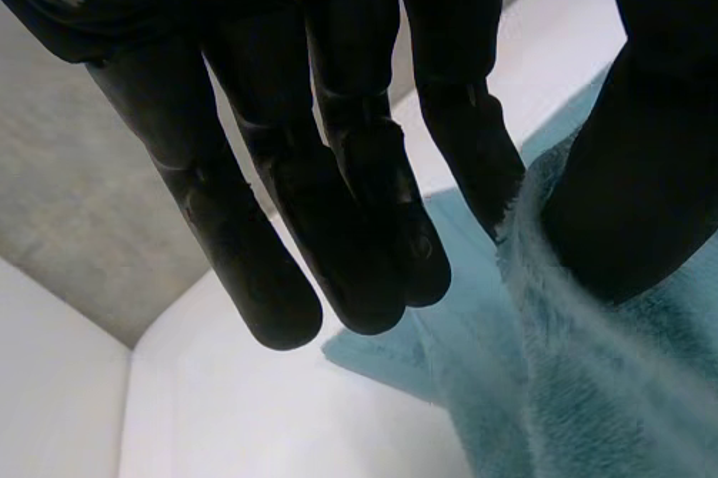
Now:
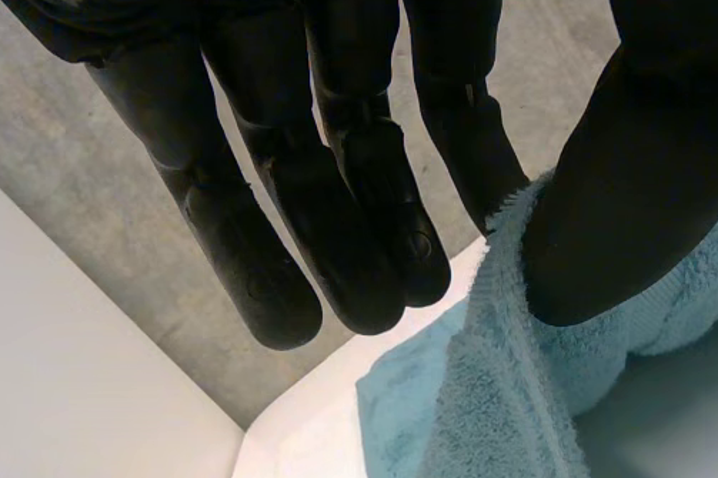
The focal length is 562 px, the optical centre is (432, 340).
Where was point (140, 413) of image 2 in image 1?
[15, 344]
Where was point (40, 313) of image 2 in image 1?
out of view
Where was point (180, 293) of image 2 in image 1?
[34, 209]
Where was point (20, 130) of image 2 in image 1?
out of view
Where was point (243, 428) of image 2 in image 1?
[129, 347]
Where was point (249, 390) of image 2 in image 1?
[131, 307]
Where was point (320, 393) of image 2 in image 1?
[210, 306]
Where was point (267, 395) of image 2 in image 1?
[152, 311]
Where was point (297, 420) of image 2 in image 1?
[190, 335]
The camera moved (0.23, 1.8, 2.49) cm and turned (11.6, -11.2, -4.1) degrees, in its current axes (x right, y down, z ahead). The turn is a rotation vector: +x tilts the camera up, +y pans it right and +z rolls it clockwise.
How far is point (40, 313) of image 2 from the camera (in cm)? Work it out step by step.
Same point in image 1: out of view, so can't triangulate
Depth ≈ 48.1 cm
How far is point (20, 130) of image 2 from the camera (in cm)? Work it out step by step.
Same point in image 1: out of view, so can't triangulate
Depth ≈ 55.0 cm
